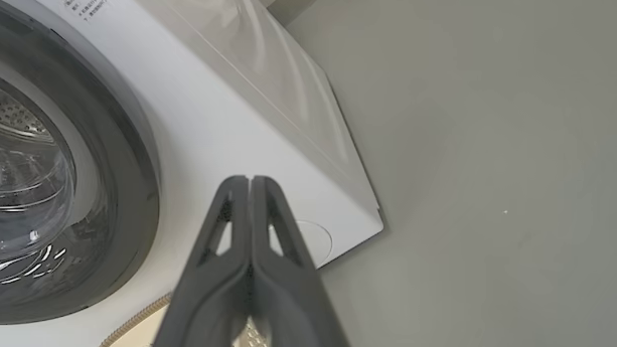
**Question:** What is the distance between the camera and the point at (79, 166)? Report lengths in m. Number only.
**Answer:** 0.460

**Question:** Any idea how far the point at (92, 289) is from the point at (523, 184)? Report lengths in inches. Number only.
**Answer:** 19.2

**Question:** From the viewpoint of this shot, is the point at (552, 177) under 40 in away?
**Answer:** yep

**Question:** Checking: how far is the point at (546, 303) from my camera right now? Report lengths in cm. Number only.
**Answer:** 48.1

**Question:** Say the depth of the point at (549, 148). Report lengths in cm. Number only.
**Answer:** 56.2

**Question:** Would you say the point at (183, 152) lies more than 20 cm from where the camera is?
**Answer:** yep

